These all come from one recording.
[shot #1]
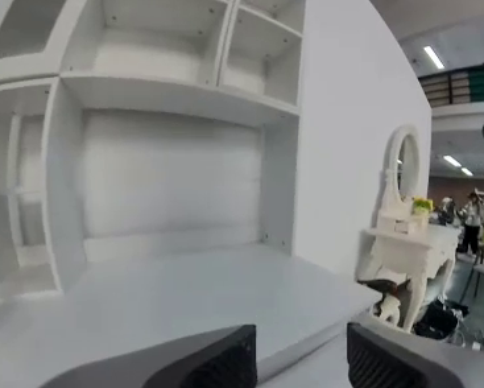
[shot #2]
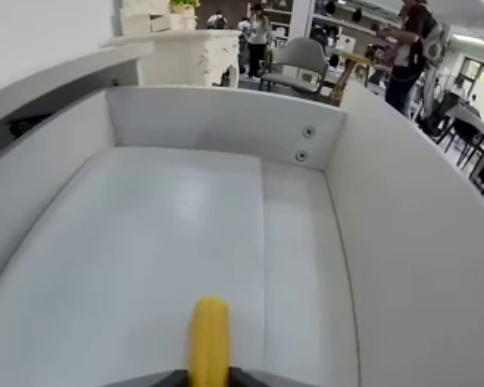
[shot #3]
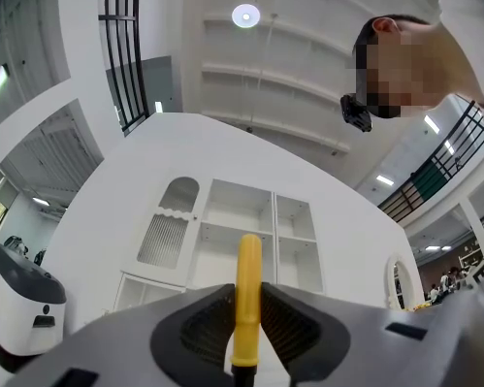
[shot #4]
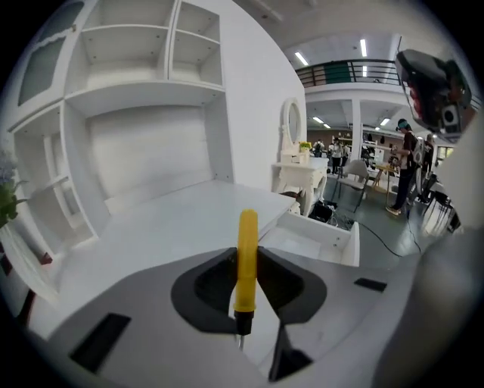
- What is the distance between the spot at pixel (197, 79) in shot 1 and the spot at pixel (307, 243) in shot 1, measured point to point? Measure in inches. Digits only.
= 35.5
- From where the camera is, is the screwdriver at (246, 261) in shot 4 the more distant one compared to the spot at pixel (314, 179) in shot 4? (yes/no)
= No
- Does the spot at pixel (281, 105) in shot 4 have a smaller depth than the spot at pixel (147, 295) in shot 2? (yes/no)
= No
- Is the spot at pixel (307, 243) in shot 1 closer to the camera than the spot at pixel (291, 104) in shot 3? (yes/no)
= Yes
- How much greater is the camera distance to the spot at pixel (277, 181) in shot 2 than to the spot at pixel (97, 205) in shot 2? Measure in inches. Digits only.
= 3.5
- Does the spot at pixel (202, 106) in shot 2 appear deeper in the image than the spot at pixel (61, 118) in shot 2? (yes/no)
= Yes
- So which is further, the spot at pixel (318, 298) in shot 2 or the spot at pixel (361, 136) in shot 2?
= spot at pixel (361, 136) in shot 2
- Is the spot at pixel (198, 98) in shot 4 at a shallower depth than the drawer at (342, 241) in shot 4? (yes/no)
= No
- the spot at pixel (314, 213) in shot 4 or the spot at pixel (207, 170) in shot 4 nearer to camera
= spot at pixel (207, 170) in shot 4
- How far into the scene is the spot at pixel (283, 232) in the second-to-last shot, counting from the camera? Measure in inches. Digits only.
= 41.9
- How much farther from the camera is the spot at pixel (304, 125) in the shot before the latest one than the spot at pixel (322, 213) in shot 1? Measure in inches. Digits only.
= 145.7
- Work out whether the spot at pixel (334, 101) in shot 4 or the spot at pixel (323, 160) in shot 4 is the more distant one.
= spot at pixel (334, 101) in shot 4
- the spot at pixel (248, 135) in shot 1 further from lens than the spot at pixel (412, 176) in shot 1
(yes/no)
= No
